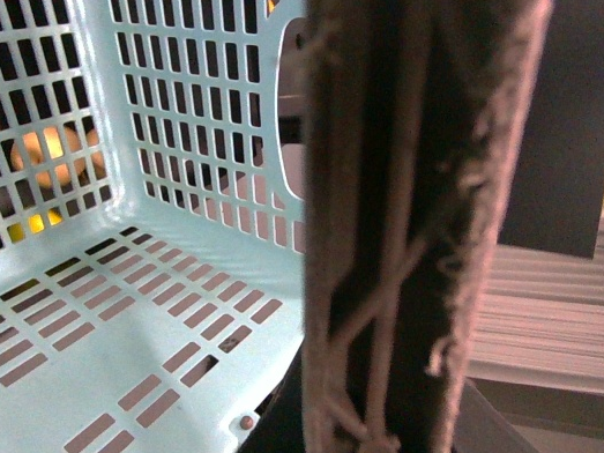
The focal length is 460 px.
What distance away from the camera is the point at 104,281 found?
12.06 inches

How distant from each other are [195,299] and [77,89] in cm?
16.5

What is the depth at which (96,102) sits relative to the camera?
32.3 centimetres

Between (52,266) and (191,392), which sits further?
(52,266)

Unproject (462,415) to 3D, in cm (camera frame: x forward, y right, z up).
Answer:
(6.4, 2.2, -2.6)

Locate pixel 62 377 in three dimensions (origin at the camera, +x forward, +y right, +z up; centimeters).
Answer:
(24.6, -12.6, -8.0)

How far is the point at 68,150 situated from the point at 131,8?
104 millimetres

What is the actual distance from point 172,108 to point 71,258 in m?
0.13

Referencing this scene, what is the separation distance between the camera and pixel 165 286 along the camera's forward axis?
300mm

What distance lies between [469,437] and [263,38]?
226 millimetres

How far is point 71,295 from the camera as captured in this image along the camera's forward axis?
29.6 centimetres

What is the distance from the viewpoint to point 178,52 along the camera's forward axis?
0.29 m

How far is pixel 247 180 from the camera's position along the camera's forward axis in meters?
0.30

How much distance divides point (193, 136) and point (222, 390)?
0.543 feet

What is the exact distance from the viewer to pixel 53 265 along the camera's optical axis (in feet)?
1.05

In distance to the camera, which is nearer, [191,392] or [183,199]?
[191,392]

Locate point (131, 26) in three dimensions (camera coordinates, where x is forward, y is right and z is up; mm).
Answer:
(297, -111, 130)

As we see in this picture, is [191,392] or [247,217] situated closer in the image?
[191,392]

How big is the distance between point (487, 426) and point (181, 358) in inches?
8.47

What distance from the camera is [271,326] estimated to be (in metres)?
0.27

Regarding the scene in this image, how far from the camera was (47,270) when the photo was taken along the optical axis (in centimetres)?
31.6
